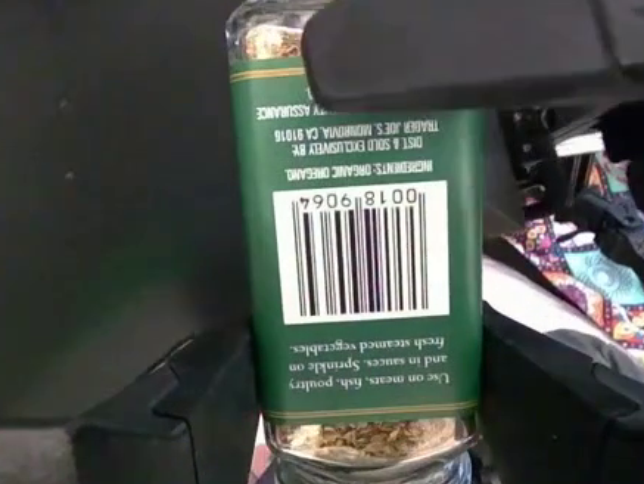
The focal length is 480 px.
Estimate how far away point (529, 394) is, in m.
0.074
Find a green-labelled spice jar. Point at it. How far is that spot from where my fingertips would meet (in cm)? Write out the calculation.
Where the fingertips would meet: at (361, 327), depth ≈ 11.0 cm
Green-labelled spice jar: at (355, 239), depth ≈ 7.7 cm
Forward = object depth − fingertip depth = 7.7 − 11.0 = -3.3 cm
Right of the fingertips ≈ -0.4 cm
Down from the fingertips ≈ -2.0 cm
Straight-line distance = √(forward² + right² + down²) = √((-3.3)² + (-0.4)² + (-2.0)²) = 3.9 cm
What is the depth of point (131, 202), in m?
0.331
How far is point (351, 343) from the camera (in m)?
0.080
